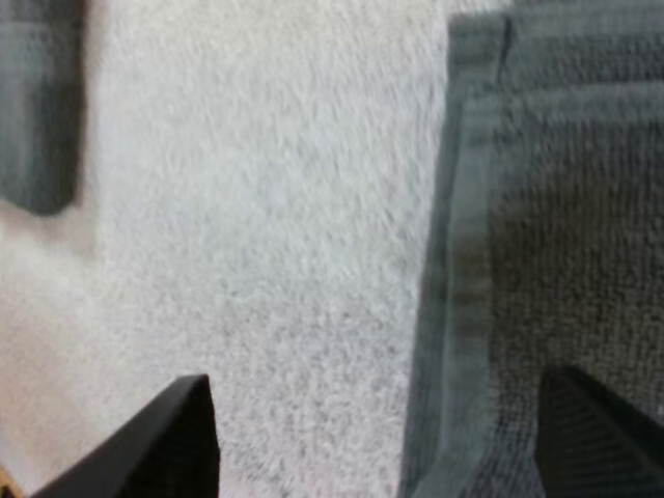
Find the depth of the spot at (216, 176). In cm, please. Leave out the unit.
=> 24.1
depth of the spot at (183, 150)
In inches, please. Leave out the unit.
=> 9.9
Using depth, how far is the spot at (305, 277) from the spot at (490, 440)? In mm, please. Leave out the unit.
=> 82
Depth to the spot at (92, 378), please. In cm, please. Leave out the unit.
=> 33.2
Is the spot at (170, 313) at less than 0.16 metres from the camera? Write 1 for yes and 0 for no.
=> 0
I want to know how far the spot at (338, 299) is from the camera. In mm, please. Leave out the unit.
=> 211
